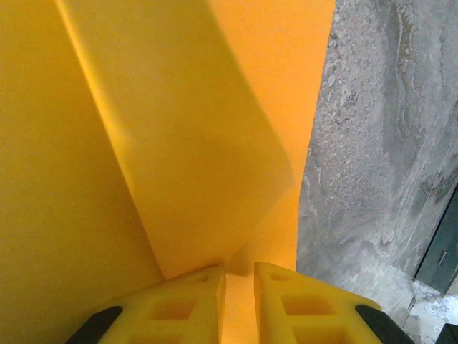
Does pointing the jaws straight at the paper near (200,143) require an upward or a downward shift in the gripper camera image? Up.
Need depth of the paper near (200,143) from the camera. [centimeters] 6.7 cm.
